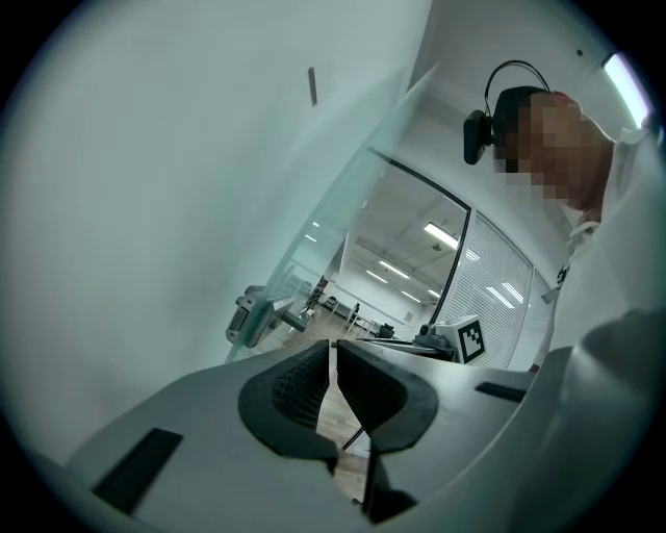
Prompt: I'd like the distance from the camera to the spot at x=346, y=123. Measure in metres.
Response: 0.397 m

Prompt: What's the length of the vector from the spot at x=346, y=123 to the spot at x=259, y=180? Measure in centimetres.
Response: 36.3 cm

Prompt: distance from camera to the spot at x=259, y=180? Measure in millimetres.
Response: 272 mm

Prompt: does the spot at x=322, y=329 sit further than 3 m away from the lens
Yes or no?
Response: yes

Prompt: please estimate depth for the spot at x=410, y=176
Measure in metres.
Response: 1.234 m

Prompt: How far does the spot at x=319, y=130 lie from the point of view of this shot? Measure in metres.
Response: 0.324 m

